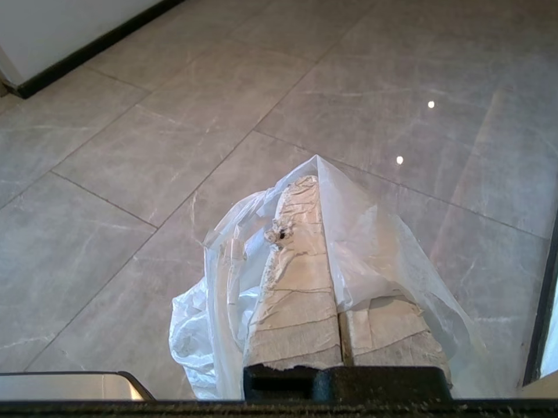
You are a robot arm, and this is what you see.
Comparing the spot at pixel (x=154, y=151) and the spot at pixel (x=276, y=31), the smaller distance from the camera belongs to the spot at pixel (x=154, y=151).
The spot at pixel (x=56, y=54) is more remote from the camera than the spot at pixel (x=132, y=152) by 23.6 centimetres.
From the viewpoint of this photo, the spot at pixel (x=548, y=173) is 96.5 centimetres away.
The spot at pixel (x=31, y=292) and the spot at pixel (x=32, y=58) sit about 86.2 centimetres from each other.
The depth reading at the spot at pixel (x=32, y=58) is 126.7 centimetres.
